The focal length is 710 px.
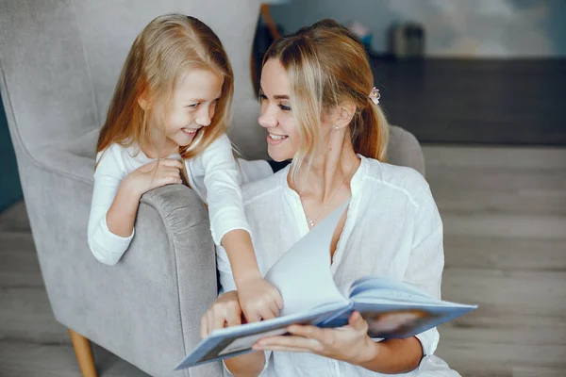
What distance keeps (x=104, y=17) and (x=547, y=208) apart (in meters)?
1.99

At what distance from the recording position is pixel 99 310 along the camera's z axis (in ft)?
5.37

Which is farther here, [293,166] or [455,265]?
[455,265]

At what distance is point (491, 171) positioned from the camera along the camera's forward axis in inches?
133

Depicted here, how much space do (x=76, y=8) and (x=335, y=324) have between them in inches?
45.5

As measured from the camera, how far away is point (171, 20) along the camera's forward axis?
143 centimetres

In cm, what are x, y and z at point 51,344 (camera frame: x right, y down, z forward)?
(-70, 47, 213)

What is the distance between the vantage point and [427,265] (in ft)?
4.40

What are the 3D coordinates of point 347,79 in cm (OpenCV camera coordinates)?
(12, -20, 133)

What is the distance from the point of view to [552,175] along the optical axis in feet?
10.9

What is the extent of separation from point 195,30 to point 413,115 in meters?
3.01

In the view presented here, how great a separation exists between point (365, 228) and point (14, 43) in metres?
0.91

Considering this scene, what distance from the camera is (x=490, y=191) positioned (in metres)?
3.15

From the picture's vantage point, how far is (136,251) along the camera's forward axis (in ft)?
4.68

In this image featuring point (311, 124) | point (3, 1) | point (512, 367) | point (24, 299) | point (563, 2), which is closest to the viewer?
point (311, 124)

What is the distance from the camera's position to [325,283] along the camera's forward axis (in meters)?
0.98

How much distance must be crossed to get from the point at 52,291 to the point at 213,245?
0.59m

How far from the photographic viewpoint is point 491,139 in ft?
12.5

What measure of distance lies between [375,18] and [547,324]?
12.8 feet

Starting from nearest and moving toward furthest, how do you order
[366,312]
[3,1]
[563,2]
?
[366,312]
[3,1]
[563,2]

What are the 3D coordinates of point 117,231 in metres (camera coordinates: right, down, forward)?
(-0.32, 0.08, 1.37)

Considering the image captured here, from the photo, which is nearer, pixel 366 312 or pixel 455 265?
pixel 366 312

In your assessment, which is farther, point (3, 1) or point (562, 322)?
point (562, 322)
